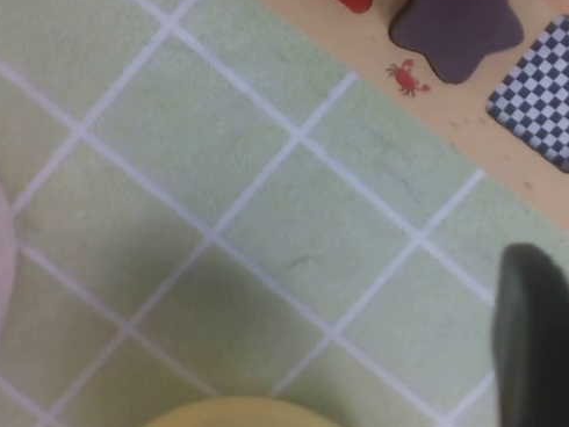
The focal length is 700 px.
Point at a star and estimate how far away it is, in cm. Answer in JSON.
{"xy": [458, 13], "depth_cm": 20.3}
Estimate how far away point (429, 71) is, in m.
0.210
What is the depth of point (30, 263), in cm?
22.1
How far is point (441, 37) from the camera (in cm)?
20.5
